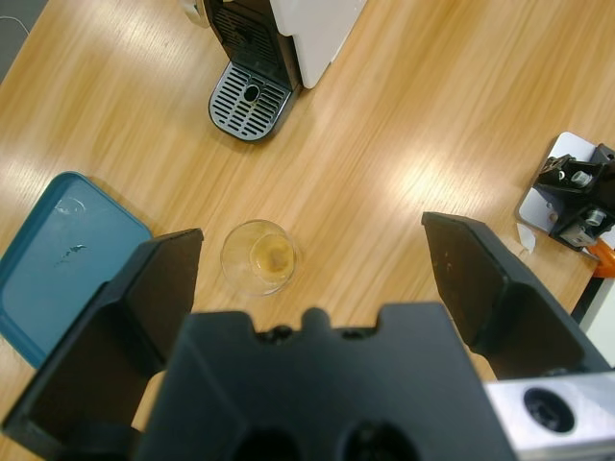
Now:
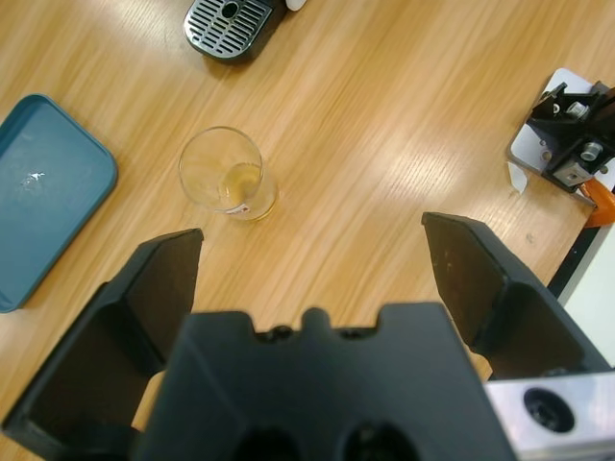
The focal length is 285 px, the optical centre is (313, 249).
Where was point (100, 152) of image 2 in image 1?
[136, 225]
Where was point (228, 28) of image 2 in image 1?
[251, 111]
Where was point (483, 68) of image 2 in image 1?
[490, 134]
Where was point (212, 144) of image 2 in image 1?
[247, 230]
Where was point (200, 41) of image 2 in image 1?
[226, 124]
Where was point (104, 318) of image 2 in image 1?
on the gripper
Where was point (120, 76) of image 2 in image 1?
[150, 152]
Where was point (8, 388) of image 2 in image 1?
hidden
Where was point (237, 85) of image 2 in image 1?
[261, 159]
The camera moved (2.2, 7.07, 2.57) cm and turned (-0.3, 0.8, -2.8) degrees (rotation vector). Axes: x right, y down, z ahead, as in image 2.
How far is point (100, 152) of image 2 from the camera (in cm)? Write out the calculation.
In image 1: (136, 225)
Lens distortion: small
Corrected for the turn = (136, 225) rotated by (0.3, -0.8, 2.8) degrees = (132, 214)
Shift in y = 214 - 152 = 62 px
Pixels from centre = 214 - 249 = -35 px
Depth = (focal length * move down - pixels from centre * move ahead) / shift = (285 * 7.07 - (-35) * 2.57) / 62 = (2014.95 - (-89.95)) / 62 = 2104.9 / 62 = 34.0 cm
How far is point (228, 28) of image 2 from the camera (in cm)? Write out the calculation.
In image 1: (251, 111)
Lens distortion: small
Corrected for the turn = (251, 111) rotated by (0.3, -0.8, 2.8) degrees = (254, 106)
Shift in y = 106 - 28 = 78 px
Pixels from centre = 106 - 249 = -143 px
Depth = (focal length * move down - pixels from centre * move ahead) / shift = (285 * 7.07 - (-143) * 2.57) / 78 = (2014.95 - (-367.51)) / 78 = 2382.46 / 78 = 30.5 cm
